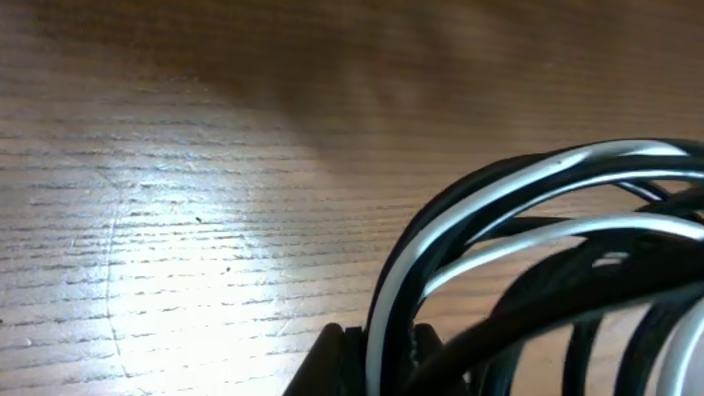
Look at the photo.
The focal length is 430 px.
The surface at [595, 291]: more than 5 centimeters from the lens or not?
Yes.
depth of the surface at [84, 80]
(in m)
0.110
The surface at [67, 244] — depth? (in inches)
4.9
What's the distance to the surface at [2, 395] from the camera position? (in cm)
13.4
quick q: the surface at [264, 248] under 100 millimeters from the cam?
No.
